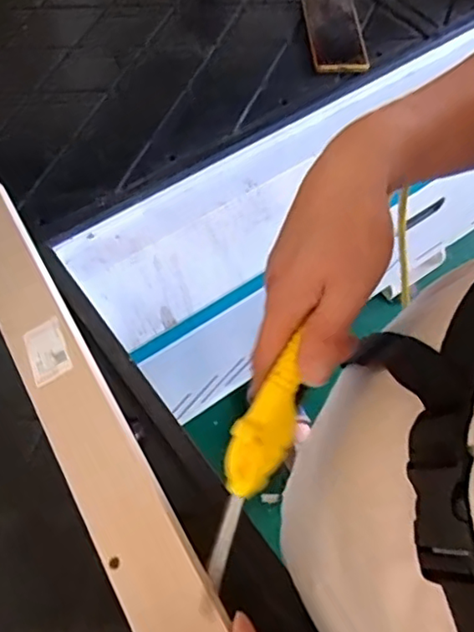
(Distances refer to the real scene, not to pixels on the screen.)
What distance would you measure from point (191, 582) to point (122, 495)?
0.300 feet

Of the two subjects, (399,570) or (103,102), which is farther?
(103,102)

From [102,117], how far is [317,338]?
55.9cm

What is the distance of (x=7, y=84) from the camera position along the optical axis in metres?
0.800

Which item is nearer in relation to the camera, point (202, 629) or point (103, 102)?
point (202, 629)

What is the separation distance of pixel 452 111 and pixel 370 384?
0.176m

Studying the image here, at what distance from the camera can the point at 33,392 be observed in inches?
21.85

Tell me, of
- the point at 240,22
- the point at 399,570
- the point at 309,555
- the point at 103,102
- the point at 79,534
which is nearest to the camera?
the point at 399,570

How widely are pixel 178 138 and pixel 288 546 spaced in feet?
1.696

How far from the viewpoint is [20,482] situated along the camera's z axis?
552mm

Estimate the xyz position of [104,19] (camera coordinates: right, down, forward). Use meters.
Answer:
(-0.195, -0.436, 0.872)

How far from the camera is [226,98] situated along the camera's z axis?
82.1 centimetres

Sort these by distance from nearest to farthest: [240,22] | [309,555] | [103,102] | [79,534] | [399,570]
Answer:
[399,570] → [309,555] → [79,534] → [103,102] → [240,22]

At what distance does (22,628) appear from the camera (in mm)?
498

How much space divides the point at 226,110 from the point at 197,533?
0.538 meters

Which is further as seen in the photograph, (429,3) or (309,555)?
(429,3)

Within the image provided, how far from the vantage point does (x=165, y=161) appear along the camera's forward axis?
75.8cm

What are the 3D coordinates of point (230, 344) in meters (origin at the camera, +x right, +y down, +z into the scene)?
(-0.014, 0.051, 1.102)

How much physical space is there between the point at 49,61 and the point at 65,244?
301mm

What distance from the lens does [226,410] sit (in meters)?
1.464

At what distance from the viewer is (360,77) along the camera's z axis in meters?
0.863

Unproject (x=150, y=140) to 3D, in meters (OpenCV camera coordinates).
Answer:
(-0.114, -0.228, 0.775)

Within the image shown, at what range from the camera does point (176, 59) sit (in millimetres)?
852
